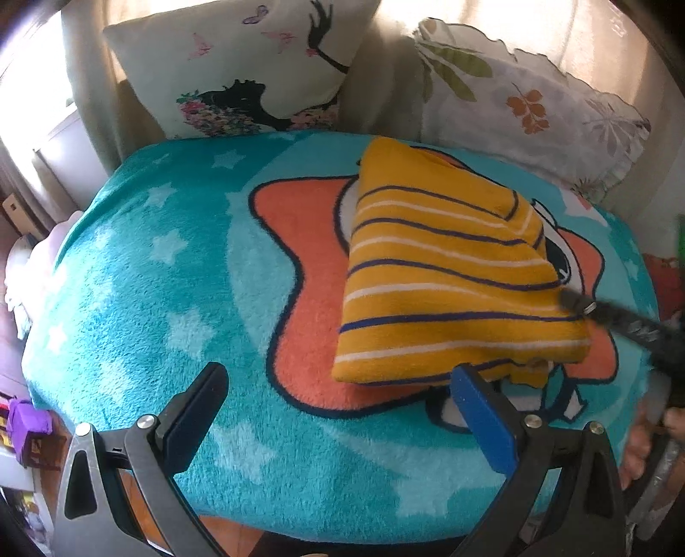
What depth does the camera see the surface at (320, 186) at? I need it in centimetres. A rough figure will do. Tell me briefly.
Relative to the camera, the surface at (320, 186) sits at a depth of 32 centimetres.
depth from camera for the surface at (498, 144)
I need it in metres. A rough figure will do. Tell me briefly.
The distance from the camera to the surface at (498, 144) is 0.34 metres.
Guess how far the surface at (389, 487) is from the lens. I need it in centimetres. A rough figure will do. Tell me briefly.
The z-distance from the camera to the surface at (389, 487) is 16 centimetres.
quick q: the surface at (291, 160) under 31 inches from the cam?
Yes.
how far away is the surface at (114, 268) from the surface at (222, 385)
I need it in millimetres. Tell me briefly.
The surface at (222, 385) and the surface at (114, 268) sit about 297 millimetres from each other.
